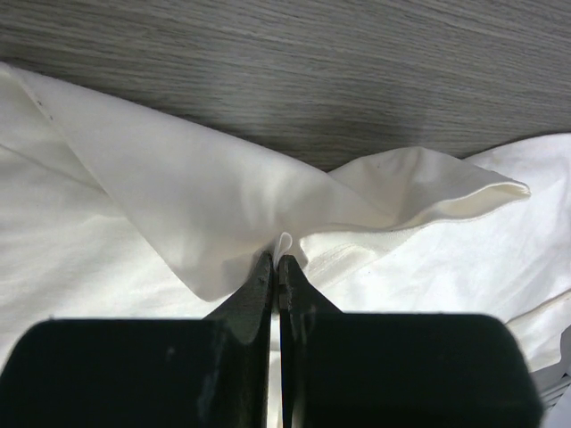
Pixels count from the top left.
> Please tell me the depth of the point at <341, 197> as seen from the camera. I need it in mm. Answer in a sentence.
That's 183 millimeters.
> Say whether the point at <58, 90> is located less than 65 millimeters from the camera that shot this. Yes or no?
No
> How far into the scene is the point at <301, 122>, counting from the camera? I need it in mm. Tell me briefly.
Close to 175 millimeters.
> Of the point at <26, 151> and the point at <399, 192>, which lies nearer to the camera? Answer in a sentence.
The point at <26, 151> is the nearer one.
